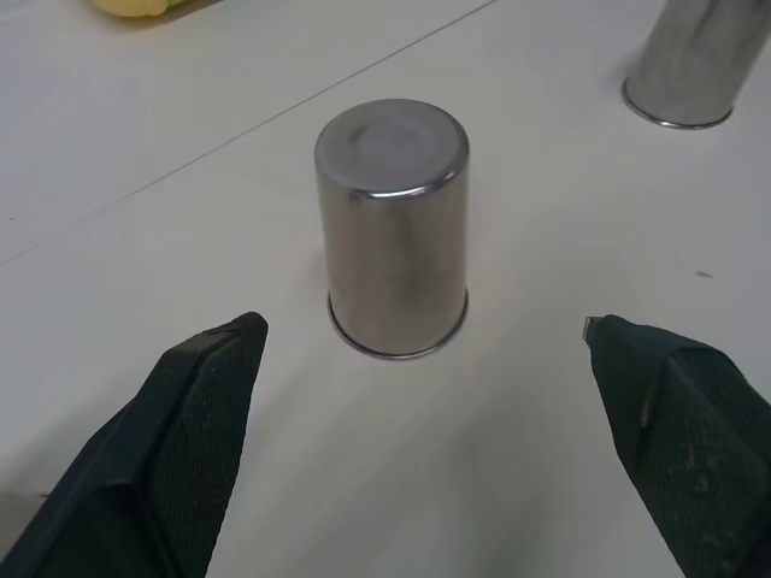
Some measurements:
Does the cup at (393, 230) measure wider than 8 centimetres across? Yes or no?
No.

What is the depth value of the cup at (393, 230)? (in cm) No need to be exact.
Roughly 14 centimetres.

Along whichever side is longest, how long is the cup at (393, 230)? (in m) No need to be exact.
Roughly 0.10 metres.

